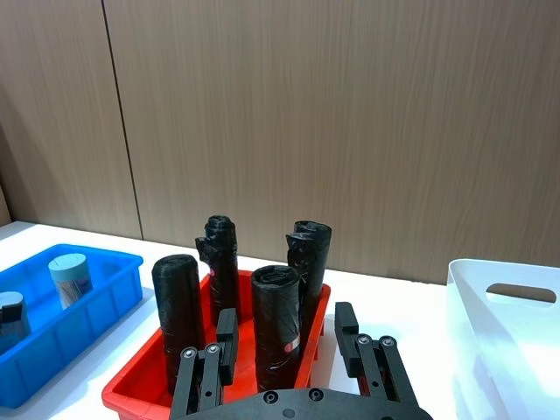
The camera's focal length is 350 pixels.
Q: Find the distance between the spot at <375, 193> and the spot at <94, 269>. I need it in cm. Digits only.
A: 48.0
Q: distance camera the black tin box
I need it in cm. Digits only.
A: Not in frame.
